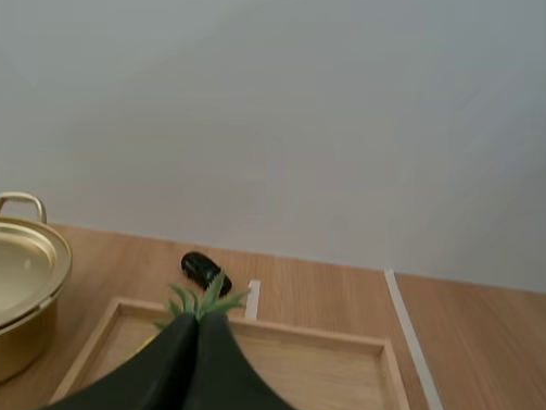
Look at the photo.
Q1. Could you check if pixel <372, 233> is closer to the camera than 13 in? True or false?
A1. False.

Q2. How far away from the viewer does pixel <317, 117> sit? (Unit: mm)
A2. The camera is 460 mm from pixel <317, 117>.

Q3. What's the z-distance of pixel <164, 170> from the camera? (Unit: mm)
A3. Maybe 495 mm.

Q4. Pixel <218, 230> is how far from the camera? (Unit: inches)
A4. Approximately 20.7 in.

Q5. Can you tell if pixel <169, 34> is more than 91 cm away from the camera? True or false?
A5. False.

